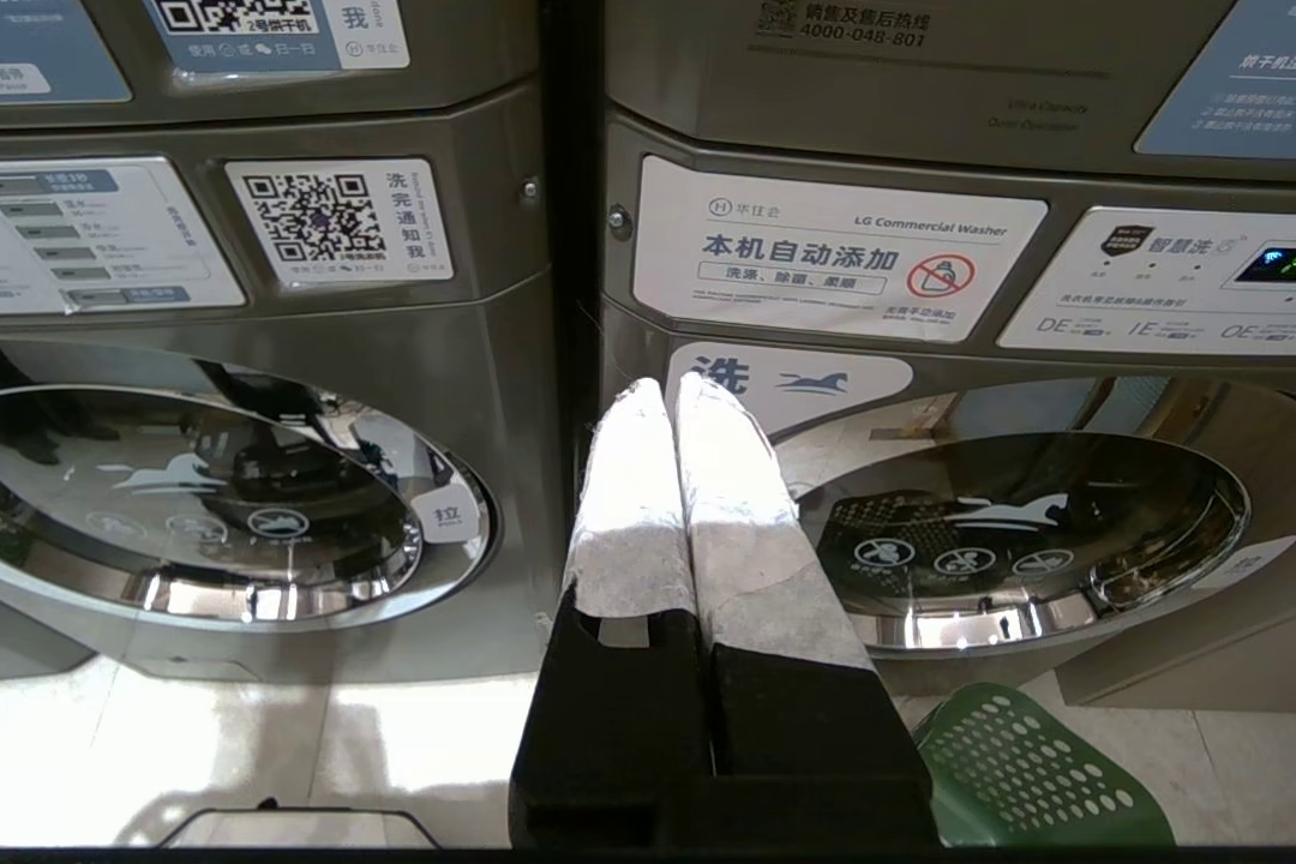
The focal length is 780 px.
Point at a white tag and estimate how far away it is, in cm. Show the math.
Position in the image: (772, 253)
Edge pixels: (636, 233), (1003, 275)
Size in pixels = sqrt((1003 - 636)**2 + (275 - 233)**2) = 369 px
True size ~ 19.0 cm
Depth = focal length * true size / size in pixels = 780 * 19.0 / 369 = 40.2 cm
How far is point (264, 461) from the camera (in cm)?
63.0
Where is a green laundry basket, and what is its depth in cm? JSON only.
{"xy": [1032, 790], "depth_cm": 97.3}
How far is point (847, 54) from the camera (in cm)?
30.3
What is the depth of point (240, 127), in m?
0.353
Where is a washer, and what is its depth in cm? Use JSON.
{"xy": [1038, 355], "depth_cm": 45.1}
